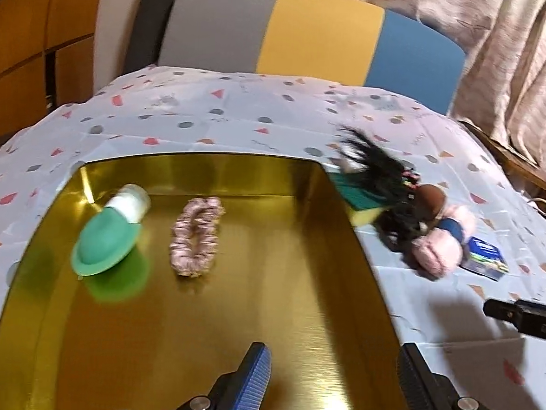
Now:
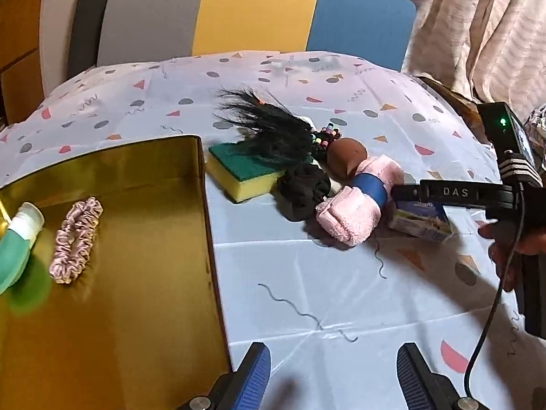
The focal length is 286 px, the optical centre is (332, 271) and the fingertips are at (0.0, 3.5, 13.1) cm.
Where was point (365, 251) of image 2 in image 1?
[446, 282]
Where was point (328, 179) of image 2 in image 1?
[420, 219]
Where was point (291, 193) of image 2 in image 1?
[399, 229]
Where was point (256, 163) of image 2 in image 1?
[365, 196]
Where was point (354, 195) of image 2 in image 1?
[445, 236]
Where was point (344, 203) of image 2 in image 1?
[440, 243]
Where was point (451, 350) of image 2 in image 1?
[511, 367]
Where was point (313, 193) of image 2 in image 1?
[413, 230]
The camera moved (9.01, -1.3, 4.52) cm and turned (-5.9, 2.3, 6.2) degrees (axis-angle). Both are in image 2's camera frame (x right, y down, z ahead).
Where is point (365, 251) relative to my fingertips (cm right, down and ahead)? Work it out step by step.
In image 1: (446, 282)
Lens distortion: too large to triangulate
Depth by eye: about 27.8 cm
Right of the camera = (x - centre x) * depth / focal length = (365 - 332) * 27.8 / 286 = 3.2 cm
Down from the camera = (y - centre y) * depth / focal length = (251 - 271) * 27.8 / 286 = -1.9 cm
Offset = (right, down, depth) - fingertips = (3.2, -1.9, 27.8) - (0.0, 3.5, 13.1) = (3.2, -5.4, 14.7) cm
Would closing now pinch that exact spot? no
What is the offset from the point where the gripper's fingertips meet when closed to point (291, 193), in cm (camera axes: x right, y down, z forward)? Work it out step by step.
In image 1: (399, 229)
Lens distortion: small
Corrected for the turn = (399, 229) rotated by (5.9, -2.3, -6.2) degrees = (382, 192)
Disparity in x = 382 - 291 = 91 px
Pixels from centre = 382 - 332 = 50 px
Depth = (focal length * move right - pixels from centre * move ahead) / disparity = (286 * 9.01 - 50 * 4.52) / 91 = (2576.86 - 226) / 91 = 2350.86 / 91 = 25.8 cm
Right of the camera: about -3.9 cm
Down from the camera: about -7.3 cm
Offset = (right, down, depth) - fingertips = (-3.9, -7.3, 25.8) - (0.0, 3.5, 13.1) = (-3.9, -10.8, 12.7) cm
Would closing now pinch that exact spot? no
